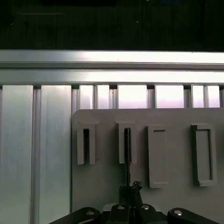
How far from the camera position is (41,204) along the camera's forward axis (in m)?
0.183

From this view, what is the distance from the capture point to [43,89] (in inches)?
7.58

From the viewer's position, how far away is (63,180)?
7.28 inches

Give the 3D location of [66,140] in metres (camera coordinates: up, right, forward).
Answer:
(-0.029, -0.046, 0.188)

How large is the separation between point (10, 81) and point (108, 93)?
102 millimetres

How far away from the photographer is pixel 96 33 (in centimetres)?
102.2

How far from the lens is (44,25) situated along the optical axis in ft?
3.336

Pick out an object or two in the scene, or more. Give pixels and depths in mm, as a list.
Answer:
- grey holder [98,187]: 181 mm

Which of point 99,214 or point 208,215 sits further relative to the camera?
point 208,215

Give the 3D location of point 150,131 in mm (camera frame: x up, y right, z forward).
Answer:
(-19, 36, 176)

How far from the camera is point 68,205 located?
0.183 metres

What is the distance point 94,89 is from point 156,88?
0.215 feet

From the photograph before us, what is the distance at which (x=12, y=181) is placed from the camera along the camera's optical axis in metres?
0.184

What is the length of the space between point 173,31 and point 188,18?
4.96 inches

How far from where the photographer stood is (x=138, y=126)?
0.185m

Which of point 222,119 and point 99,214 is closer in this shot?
point 99,214

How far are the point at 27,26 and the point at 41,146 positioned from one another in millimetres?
1042

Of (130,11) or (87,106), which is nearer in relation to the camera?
(87,106)
